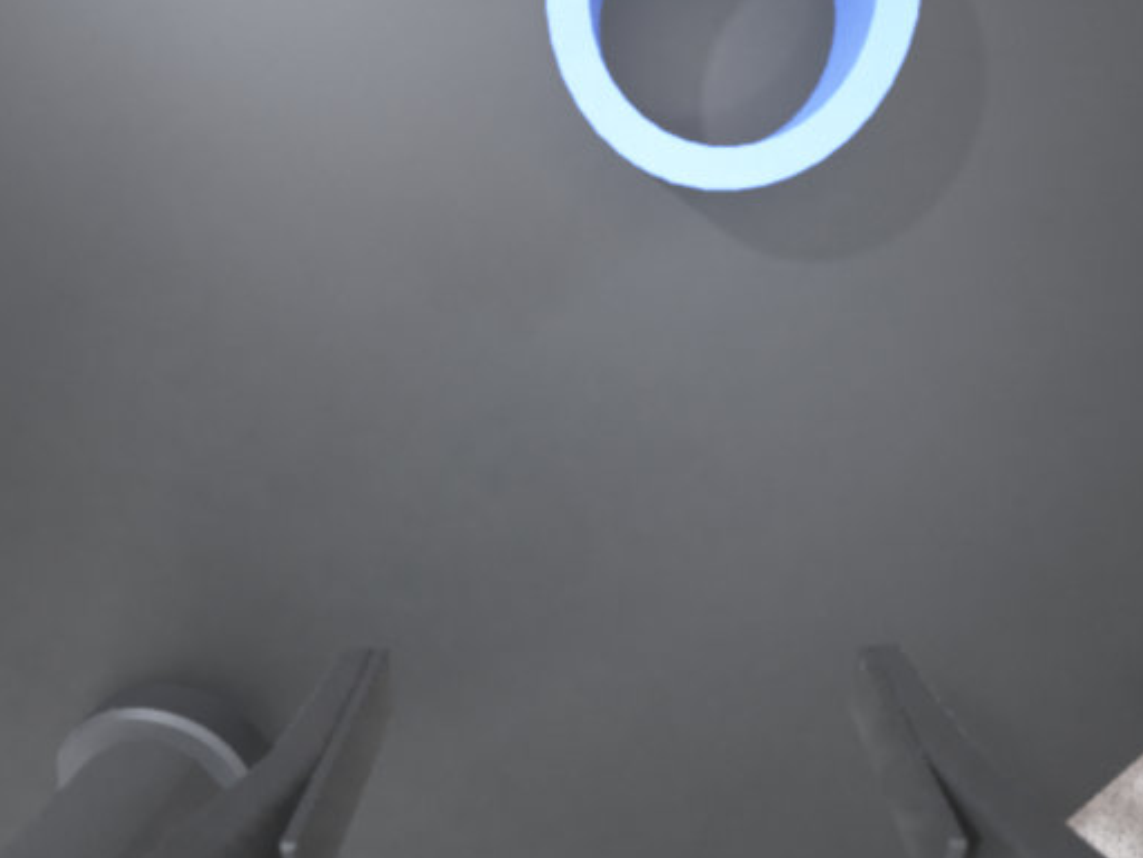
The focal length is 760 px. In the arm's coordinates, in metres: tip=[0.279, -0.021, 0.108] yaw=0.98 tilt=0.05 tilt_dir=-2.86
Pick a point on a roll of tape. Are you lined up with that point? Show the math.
Roll of tape: pixel (862, 41)
Going straight down, the gripper lands at: (640, 358)
Offset right in the picture ~ 0.061 m
Offset up in the picture ~ 0.098 m
Picture right, in the arm's axes = (cos(yaw), sin(yaw)) = (cos(0.98), sin(0.98)) = (0.557, 0.830)
Picture up, in the arm's axes = (-sin(yaw), cos(yaw)) = (-0.830, 0.557)
Move = offset right * picture right + offset up * picture up = 0.061 * (0.557, 0.830) + 0.098 * (-0.830, 0.557) = (-0.047, 0.105) m
Target = tip + move = (0.279, -0.021) + (-0.047, 0.105) = (0.232, 0.084) m
Length of the move = sqrt((-0.047)**2 + 0.105**2) = 0.115 m
Lined up (within 0.02 m)? 0.115 >= 0.02, so no
